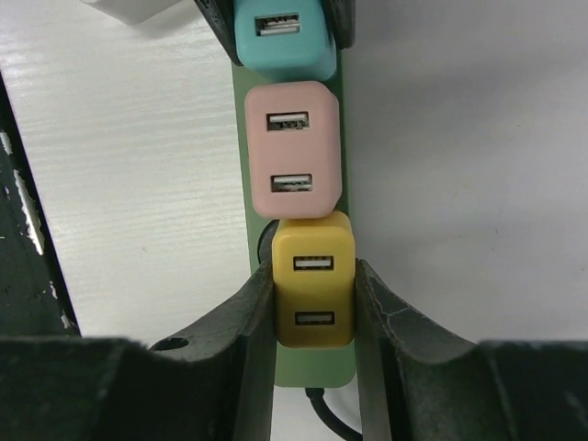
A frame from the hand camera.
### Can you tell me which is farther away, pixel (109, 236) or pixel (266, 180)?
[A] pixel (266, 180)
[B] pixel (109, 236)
B

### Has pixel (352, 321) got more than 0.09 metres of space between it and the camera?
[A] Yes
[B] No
A

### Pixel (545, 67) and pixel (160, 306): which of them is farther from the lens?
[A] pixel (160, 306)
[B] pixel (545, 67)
A

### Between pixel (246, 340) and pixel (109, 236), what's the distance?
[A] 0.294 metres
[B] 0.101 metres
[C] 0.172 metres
C

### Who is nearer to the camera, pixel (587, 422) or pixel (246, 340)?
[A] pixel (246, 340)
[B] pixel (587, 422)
B

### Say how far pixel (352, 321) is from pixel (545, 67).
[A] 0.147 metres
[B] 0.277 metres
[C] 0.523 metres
A

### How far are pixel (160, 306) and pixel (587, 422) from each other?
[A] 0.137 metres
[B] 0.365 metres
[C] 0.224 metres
C

